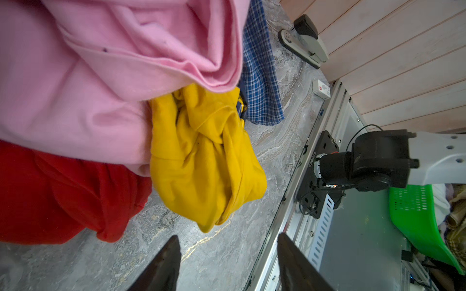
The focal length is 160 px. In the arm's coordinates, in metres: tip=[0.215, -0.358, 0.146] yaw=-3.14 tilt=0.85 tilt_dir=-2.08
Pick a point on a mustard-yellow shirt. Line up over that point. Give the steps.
Mustard-yellow shirt: at (201, 156)
Where the gripper would land: (206, 232)
Error right in the picture ≈ -0.011 m
Error up in the picture ≈ 0.051 m
Picture right, in the arm's axes = (cos(yaw), sin(yaw)) = (cos(-3.14), sin(-3.14)) = (-1.000, -0.002)
Picture up, in the arm's axes = (-sin(yaw), cos(yaw)) = (0.002, -1.000)
Move = error right * picture right + error up * picture up = -0.011 * (-1.000, -0.002) + 0.051 * (0.002, -1.000) = (0.011, -0.051) m
New position = tip + move = (0.215, -0.358) + (0.011, -0.051) = (0.226, -0.409) m
Length of the move = sqrt(0.011^2 + (-0.051)^2) = 0.052 m
Lined up already (within 0.02 m)? 0.052 >= 0.02, so no
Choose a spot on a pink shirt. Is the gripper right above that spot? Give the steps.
Pink shirt: at (101, 75)
Where the gripper would land: (206, 232)
Error right in the picture ≈ -0.071 m
Error up in the picture ≈ 0.080 m
Picture right, in the arm's axes = (cos(yaw), sin(yaw)) = (cos(-3.14), sin(-3.14)) = (-1.000, -0.002)
Picture up, in the arm's axes = (-sin(yaw), cos(yaw)) = (0.002, -1.000)
Move = error right * picture right + error up * picture up = -0.071 * (-1.000, -0.002) + 0.080 * (0.002, -1.000) = (0.071, -0.080) m
New position = tip + move = (0.215, -0.358) + (0.071, -0.080) = (0.286, -0.438) m
Length of the move = sqrt(0.071^2 + (-0.080)^2) = 0.107 m
Lined up (within 0.02 m)? 0.107 >= 0.02, so no
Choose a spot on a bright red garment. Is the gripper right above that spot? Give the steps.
Bright red garment: at (50, 191)
Where the gripper would land: (206, 232)
Error right in the picture ≈ -0.108 m
Error up in the picture ≈ 0.028 m
Picture right, in the arm's axes = (cos(yaw), sin(yaw)) = (cos(-3.14), sin(-3.14)) = (-1.000, -0.002)
Picture up, in the arm's axes = (-sin(yaw), cos(yaw)) = (0.002, -1.000)
Move = error right * picture right + error up * picture up = -0.108 * (-1.000, -0.002) + 0.028 * (0.002, -1.000) = (0.108, -0.028) m
New position = tip + move = (0.215, -0.358) + (0.108, -0.028) = (0.323, -0.386) m
Length of the move = sqrt(0.108^2 + (-0.028)^2) = 0.112 m
Lined up (within 0.02 m)? 0.112 >= 0.02, so no
